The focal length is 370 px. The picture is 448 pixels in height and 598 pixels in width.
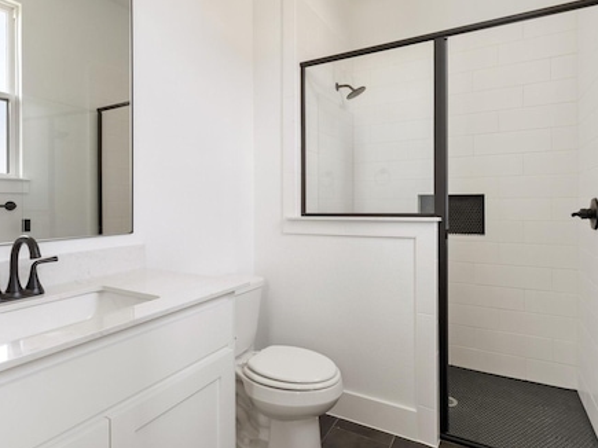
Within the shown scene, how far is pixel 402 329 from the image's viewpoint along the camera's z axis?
187cm

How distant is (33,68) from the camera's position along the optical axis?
3.89 feet

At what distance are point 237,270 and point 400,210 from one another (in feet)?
3.12

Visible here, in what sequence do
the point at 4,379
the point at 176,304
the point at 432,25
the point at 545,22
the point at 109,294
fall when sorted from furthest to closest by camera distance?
the point at 432,25 → the point at 545,22 → the point at 109,294 → the point at 176,304 → the point at 4,379

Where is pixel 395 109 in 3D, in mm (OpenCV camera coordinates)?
(519, -624, 1983)

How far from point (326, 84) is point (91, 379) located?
187 cm

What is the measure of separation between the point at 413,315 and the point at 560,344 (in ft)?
3.77

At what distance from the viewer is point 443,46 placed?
1.73m

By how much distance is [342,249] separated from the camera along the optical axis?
2.02 metres

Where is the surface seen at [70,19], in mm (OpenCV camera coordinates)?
(-823, -738, 1288)

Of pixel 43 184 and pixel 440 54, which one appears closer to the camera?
pixel 43 184

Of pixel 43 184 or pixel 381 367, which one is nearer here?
pixel 43 184

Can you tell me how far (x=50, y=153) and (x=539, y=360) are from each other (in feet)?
9.17

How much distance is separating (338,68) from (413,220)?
1002 millimetres

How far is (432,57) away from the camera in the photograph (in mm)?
1776

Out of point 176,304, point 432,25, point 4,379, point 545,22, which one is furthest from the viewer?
point 432,25

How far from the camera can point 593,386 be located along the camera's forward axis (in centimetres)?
187

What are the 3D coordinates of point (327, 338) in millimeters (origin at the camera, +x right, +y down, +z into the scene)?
(156, 618, 2082)

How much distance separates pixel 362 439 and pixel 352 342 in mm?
431

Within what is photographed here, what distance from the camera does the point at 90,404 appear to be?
819 millimetres

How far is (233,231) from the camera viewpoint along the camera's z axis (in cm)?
208

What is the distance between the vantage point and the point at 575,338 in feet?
7.40

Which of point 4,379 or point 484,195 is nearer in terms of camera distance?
point 4,379
